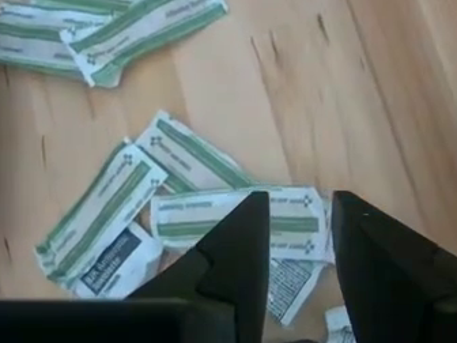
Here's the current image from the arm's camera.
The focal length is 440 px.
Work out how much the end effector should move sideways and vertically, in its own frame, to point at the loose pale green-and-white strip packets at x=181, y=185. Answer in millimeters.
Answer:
Left by 49 millimeters and down by 39 millimeters.
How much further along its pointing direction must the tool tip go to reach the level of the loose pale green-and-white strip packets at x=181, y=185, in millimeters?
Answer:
95 millimeters.
